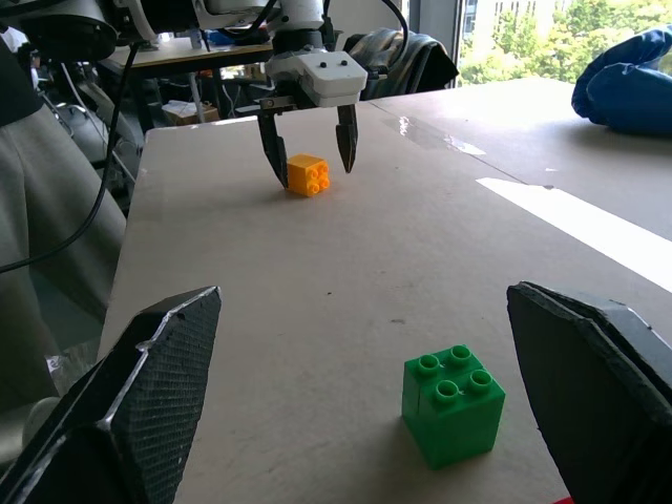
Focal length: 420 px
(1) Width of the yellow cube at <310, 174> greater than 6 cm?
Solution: no
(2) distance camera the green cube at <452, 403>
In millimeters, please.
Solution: 163
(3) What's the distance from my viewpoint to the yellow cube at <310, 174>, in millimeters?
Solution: 409
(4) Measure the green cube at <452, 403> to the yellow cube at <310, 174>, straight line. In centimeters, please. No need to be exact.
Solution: 29
